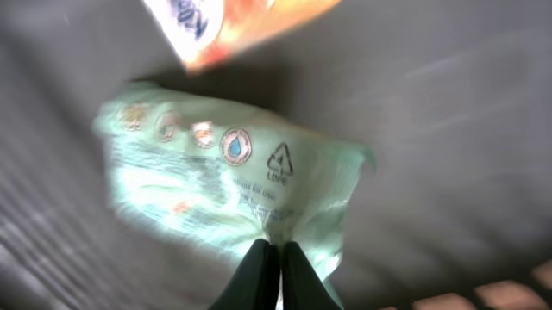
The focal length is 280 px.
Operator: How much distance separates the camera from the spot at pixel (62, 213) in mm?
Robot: 171
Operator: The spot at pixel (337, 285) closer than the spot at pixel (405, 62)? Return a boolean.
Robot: False
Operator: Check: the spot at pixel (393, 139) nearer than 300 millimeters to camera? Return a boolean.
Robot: True
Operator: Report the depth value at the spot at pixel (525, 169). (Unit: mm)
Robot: 141
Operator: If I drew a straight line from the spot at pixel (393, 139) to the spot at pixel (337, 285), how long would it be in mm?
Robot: 104
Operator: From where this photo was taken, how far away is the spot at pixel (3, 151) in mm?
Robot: 154
